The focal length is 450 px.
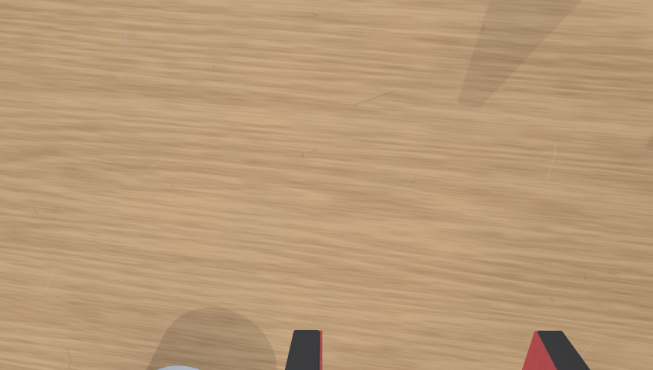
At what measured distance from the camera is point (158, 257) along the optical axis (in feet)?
0.670

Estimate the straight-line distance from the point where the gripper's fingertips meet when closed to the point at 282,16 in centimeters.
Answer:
13.4

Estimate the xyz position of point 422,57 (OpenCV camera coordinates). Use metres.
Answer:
(0.037, -0.049, 0.176)

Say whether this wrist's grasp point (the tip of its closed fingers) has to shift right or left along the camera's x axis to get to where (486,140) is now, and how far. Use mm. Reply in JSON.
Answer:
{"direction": "right", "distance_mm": 31}

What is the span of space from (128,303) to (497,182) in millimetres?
171

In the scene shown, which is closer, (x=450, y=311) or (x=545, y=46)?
(x=545, y=46)

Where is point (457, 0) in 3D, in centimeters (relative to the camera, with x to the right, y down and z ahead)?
(4.9, -6.9, 17.0)

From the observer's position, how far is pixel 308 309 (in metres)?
0.201

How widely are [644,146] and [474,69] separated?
7.0cm

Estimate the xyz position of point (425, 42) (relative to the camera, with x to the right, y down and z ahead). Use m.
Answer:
(0.038, -0.055, 0.175)

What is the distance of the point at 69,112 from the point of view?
19.6 cm

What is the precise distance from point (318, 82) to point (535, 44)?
83 mm

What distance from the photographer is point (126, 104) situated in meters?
0.192

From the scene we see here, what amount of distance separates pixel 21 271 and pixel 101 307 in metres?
0.041

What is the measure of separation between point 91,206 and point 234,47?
0.316 feet

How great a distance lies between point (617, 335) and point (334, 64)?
16.0 centimetres

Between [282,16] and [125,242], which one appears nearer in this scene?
[282,16]

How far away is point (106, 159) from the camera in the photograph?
198mm

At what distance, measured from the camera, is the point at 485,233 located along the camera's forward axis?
18.6 centimetres

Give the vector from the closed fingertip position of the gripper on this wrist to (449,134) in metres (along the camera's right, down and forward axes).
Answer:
(0.017, -0.074, 0.034)

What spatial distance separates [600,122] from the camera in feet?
0.567

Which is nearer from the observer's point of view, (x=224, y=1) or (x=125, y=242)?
(x=224, y=1)

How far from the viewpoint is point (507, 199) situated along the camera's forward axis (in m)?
0.182

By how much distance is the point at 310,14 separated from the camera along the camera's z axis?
0.581ft
